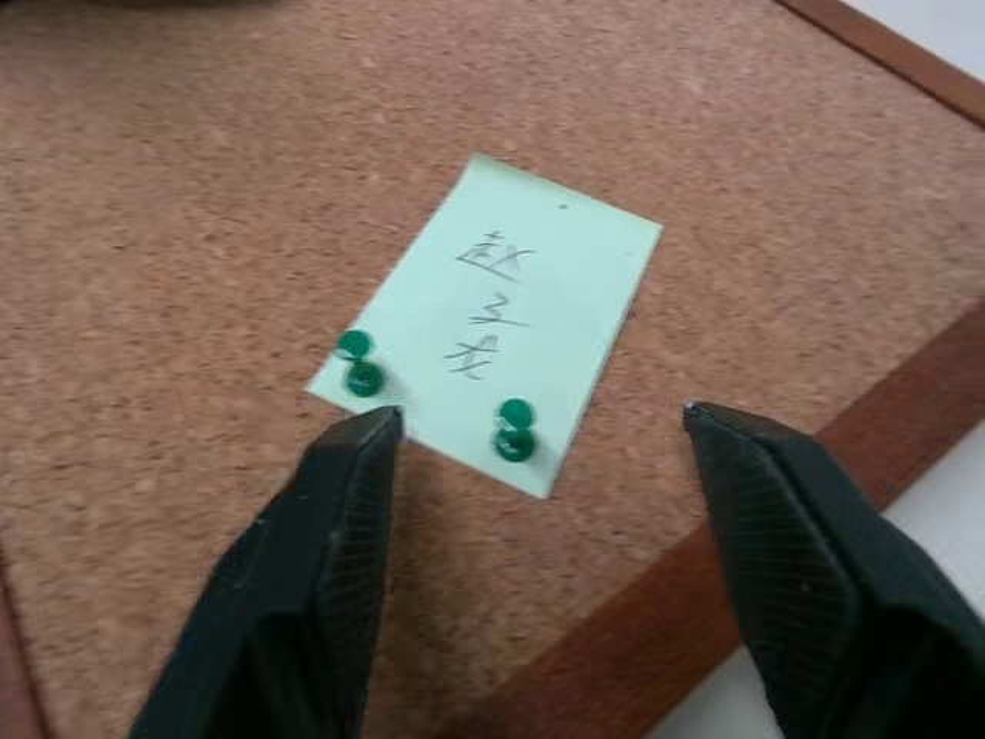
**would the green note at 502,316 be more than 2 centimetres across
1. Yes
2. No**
1. Yes

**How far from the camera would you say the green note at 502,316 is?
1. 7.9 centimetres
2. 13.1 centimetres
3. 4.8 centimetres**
2. 13.1 centimetres

